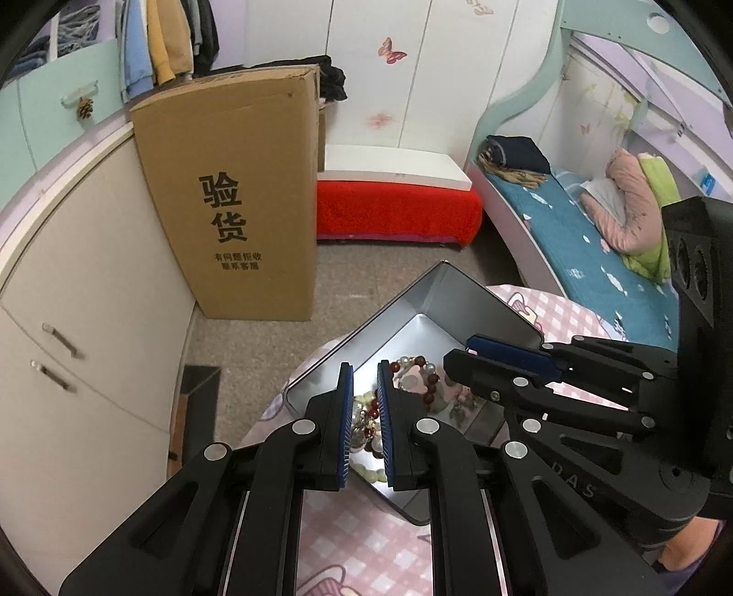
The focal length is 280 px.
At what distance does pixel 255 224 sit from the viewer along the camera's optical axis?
0.70 metres

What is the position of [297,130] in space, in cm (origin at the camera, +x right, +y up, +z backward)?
(-13.7, 37.2, -50.9)

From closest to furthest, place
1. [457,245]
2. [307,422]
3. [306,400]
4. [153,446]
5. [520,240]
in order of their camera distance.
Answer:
[307,422]
[306,400]
[153,446]
[520,240]
[457,245]

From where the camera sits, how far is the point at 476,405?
0.628ft

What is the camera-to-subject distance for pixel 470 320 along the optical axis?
0.687 ft

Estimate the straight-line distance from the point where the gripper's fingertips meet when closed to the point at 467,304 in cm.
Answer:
11.2

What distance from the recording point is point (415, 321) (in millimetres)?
241

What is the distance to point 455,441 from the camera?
6.9 centimetres

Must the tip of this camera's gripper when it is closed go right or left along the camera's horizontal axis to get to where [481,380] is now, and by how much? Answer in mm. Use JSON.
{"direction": "right", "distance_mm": 56}

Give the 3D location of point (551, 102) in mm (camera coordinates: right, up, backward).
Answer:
(1017, 1086, -962)

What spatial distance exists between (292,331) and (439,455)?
101.9 cm

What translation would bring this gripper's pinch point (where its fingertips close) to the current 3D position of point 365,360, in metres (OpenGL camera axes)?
(0.003, -0.006, -0.078)

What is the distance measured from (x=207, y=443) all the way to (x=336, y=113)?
1418mm

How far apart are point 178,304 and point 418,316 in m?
0.89

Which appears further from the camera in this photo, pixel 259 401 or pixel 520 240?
pixel 520 240

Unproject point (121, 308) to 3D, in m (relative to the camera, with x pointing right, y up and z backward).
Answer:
(-0.580, -0.008, -0.500)

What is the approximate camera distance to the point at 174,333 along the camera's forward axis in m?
0.80

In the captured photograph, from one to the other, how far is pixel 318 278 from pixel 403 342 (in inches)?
39.26

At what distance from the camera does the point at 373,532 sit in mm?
139

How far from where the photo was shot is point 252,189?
615 millimetres

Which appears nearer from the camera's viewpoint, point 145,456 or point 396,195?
point 145,456

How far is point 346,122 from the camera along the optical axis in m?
1.11

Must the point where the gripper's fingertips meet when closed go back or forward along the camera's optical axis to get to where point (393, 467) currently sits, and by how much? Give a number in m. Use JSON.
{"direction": "back", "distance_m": 0.064}

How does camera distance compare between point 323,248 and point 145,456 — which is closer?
point 145,456

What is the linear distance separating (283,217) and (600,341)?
0.72m

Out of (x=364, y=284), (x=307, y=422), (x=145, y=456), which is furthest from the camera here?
(x=364, y=284)

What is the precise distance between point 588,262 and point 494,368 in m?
1.11
